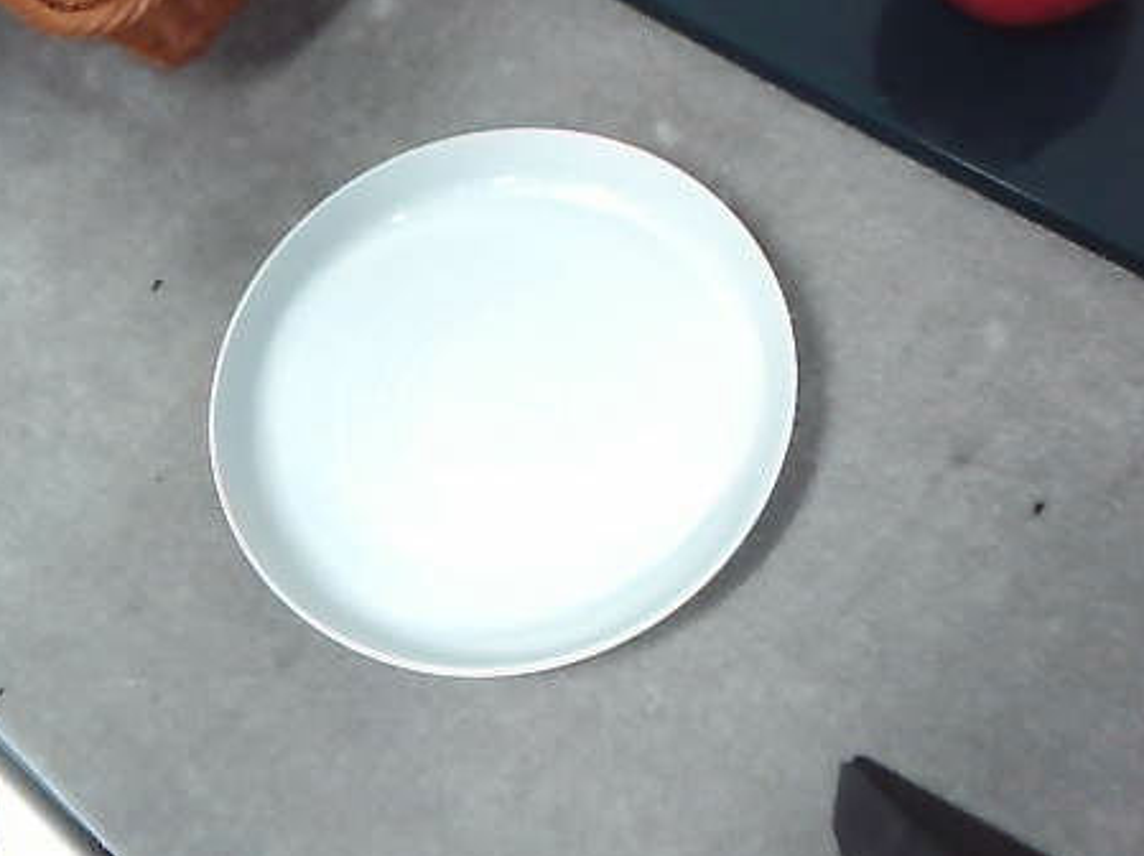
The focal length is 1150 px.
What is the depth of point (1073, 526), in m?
0.33
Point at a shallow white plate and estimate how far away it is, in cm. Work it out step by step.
Position in the image: (503, 396)
Edge pixels: (212, 402), (793, 402)
Size in pixels = 793 - 212 = 581 px
Actual size ≈ 18.4 cm
Depth = focal length * actual size / size in pixels = 1150 * 18.4 / 581 = 36.4 cm
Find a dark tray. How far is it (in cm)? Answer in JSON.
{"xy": [1073, 123], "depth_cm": 35.5}
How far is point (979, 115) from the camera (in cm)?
36.3
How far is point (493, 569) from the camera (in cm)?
35.6
